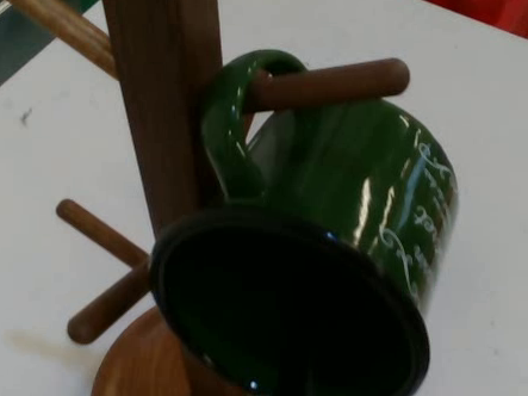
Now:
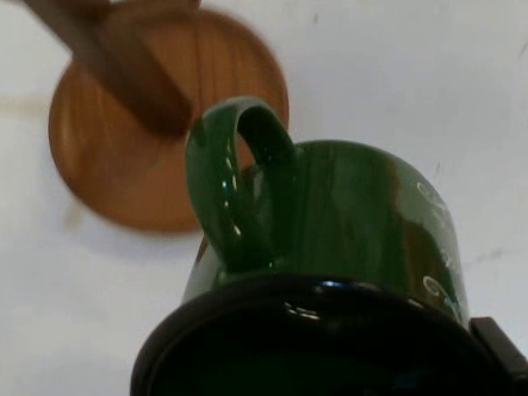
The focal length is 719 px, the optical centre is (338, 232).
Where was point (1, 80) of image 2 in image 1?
[49, 325]
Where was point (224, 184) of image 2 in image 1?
moved
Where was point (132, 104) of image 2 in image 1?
[204, 386]
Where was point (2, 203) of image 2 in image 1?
out of view
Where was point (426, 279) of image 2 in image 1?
moved
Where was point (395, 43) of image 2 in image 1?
[451, 368]
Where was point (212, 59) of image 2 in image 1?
hidden
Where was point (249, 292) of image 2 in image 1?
moved
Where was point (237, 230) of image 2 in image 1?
moved
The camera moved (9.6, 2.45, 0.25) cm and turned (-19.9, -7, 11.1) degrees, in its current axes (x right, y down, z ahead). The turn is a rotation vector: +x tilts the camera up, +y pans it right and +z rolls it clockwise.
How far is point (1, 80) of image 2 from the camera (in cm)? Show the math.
Match in image 1: (49, 325)
Lens distortion: small
Corrected for the turn = (49, 325) rotated by (19.9, 7, -11.1) degrees = (144, 119)
Shift in x = 144 - 1 = 143 px
Pixels from centre = 144 - 338 = -194 px
Depth = (focal length × move right - pixels from centre × move ahead) / shift = (719 × 9.6 - (-194) × 0.25) / 143 = (6902.4 - (-48.5)) / 143 = 6950.9 / 143 = 48.6 cm
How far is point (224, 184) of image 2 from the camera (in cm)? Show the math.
Match in image 1: it moved, so can't triangulate
Estimated depth ≈ 13.5 cm
